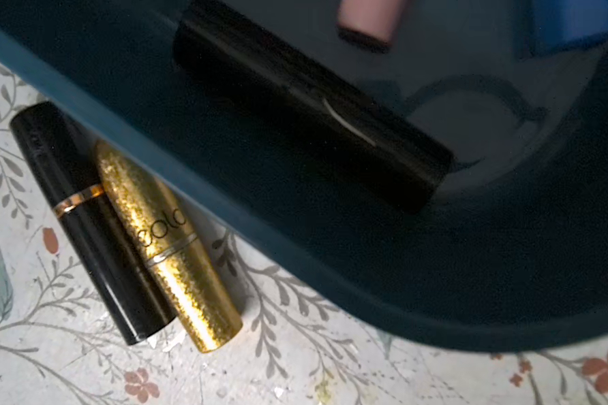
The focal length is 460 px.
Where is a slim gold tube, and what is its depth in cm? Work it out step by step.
Position in the image: (155, 220)
Edge pixels: (141, 254), (192, 225)
Size in the image = √((192 - 141)² + (254 - 225)²) = 59 px
Real size ≈ 1.8 cm
Distance from the camera = focal length × real size / size in the image = 460 × 1.8 / 59 = 14.0 cm
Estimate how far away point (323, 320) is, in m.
0.159
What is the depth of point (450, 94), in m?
0.130
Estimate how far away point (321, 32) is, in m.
0.133
